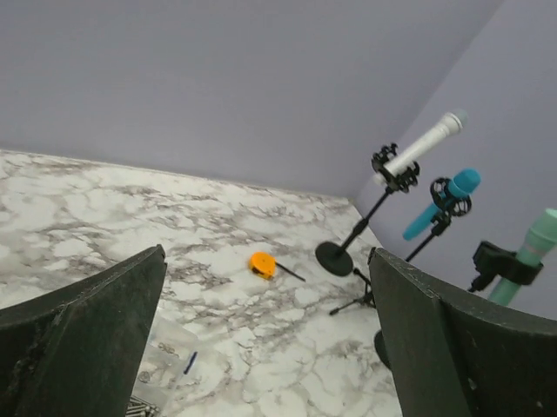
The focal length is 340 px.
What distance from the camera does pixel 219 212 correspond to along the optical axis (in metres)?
0.830

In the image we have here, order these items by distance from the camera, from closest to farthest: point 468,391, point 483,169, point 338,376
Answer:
point 468,391 → point 338,376 → point 483,169

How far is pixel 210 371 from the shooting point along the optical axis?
1.746 feet

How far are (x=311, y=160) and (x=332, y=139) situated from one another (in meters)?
0.087

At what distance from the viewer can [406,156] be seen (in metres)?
0.674

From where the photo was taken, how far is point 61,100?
2.145 feet

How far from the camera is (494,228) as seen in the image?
2.775ft

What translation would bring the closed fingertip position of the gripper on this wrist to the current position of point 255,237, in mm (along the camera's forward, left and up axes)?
(672, 55, -41)

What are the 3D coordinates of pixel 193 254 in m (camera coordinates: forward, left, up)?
(0.693, 0.177, -0.086)

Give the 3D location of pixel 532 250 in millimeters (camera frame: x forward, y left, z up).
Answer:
(556, -415, -63)

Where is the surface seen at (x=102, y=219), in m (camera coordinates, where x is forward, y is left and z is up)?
(0.653, 0.344, -0.013)

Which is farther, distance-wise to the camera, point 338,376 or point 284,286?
point 284,286

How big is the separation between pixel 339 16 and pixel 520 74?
0.476 metres

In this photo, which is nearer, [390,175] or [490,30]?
[390,175]

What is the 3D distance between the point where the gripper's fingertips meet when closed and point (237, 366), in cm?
47.7

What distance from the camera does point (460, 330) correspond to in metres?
0.074

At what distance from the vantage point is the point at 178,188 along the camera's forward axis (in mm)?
826

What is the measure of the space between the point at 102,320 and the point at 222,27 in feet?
2.295

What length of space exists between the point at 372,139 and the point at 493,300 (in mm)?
601

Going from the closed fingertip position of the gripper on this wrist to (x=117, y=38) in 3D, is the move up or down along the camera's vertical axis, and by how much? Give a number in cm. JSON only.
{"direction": "up", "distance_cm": 33.8}

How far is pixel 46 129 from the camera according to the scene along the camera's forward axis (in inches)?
26.85

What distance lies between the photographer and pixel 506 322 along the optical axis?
2.67 inches

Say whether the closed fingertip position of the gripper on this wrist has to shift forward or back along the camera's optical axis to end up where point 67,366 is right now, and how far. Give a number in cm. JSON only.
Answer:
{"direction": "back", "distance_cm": 6.7}

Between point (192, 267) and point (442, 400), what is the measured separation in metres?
0.628

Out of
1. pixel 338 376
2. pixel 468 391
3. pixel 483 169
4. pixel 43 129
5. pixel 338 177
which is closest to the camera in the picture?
pixel 468 391

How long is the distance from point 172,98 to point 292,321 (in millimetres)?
535

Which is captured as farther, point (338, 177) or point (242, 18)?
point (338, 177)
